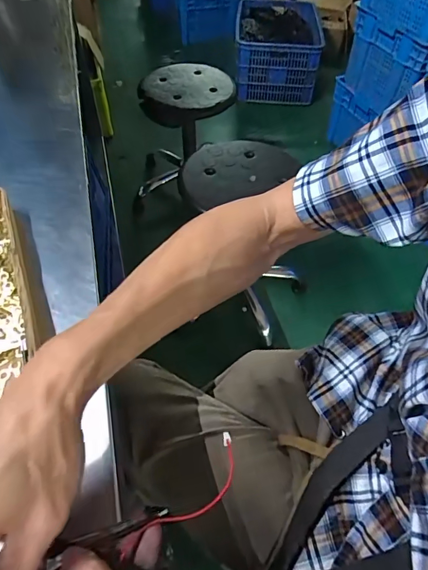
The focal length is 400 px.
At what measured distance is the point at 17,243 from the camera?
42.0cm

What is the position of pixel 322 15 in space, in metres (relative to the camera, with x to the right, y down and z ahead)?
(0.657, -1.638, 2.223)

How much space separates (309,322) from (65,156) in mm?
909

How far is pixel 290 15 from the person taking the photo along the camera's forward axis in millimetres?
1962

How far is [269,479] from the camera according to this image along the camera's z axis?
0.478m

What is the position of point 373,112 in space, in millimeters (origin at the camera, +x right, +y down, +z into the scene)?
(615, -674, 1466)

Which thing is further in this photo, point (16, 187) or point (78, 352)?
point (16, 187)

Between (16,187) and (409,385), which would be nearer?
(409,385)

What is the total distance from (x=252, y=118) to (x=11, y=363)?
6.226 feet

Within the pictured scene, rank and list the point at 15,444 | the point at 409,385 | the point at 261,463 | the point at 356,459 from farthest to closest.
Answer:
the point at 261,463 → the point at 356,459 → the point at 409,385 → the point at 15,444

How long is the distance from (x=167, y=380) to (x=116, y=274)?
691mm

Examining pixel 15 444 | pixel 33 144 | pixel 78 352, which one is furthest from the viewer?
pixel 33 144

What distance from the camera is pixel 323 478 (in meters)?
0.408

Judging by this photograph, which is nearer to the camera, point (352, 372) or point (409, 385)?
point (409, 385)

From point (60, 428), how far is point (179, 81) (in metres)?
1.277

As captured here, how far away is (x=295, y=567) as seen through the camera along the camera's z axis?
42.7cm

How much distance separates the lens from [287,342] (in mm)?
1252

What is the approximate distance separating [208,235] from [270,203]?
73 millimetres

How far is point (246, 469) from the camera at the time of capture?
1.595 ft

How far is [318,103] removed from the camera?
200.6 centimetres

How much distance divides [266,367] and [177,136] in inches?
63.23

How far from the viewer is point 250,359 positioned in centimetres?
58.7

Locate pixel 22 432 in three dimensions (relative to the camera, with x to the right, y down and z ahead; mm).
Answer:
(-101, 75, 230)
